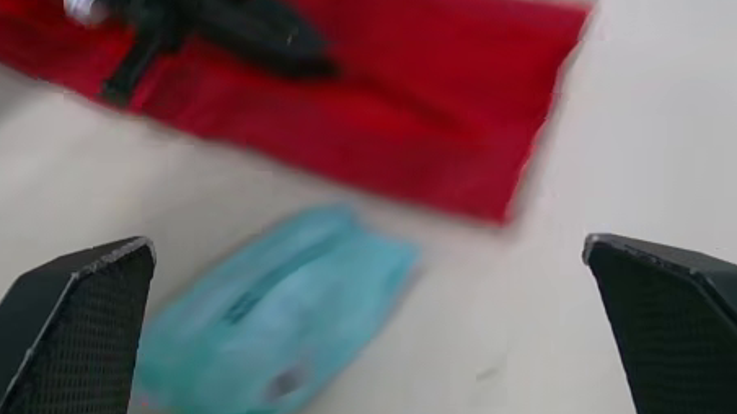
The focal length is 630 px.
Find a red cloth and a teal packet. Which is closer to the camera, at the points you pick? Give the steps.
Red cloth: at (434, 110), depth: about 29.1 cm
Teal packet: at (274, 320), depth: about 21.5 cm
Comparison: 21.5 < 29.1
Answer: teal packet
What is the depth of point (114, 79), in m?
0.276
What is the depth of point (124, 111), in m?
0.318
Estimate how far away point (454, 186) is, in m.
0.265
